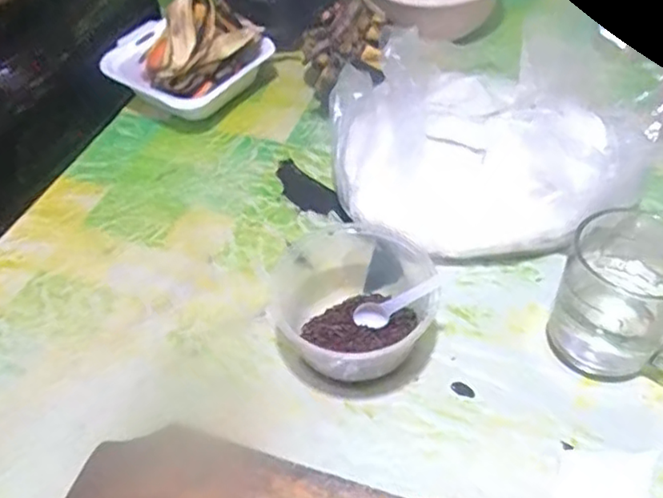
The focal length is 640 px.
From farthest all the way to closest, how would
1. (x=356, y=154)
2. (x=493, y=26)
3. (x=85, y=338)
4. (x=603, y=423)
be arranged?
(x=493, y=26) > (x=356, y=154) > (x=85, y=338) > (x=603, y=423)

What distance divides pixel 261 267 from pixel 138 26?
326 millimetres

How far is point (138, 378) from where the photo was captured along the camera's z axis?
1.382 ft

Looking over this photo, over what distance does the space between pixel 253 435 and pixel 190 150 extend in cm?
29.2

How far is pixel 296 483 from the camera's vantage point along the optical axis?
0.357 meters

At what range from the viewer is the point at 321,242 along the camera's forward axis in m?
0.490

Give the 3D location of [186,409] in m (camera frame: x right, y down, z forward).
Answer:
(-0.092, 0.101, 0.404)

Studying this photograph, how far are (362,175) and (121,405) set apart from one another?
0.236 m

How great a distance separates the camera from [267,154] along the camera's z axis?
0.576 metres

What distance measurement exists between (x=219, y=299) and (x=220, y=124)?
8.56 inches

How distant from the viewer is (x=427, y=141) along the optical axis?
0.513m

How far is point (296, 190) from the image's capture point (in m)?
0.534

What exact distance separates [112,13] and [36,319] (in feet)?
1.272

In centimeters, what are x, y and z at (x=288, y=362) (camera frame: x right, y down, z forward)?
(-2.8, 7.5, 42.5)

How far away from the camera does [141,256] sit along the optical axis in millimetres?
495

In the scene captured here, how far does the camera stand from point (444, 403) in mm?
405

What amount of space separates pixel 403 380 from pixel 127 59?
42.4cm

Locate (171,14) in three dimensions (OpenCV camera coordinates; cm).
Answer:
(-15.0, -22.0, 59.7)

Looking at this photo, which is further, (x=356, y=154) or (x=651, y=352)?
(x=356, y=154)

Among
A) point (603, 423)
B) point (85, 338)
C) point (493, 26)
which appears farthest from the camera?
point (493, 26)

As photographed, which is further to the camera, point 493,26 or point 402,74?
point 493,26

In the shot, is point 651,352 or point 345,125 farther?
point 345,125

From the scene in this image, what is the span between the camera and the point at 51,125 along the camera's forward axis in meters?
0.613
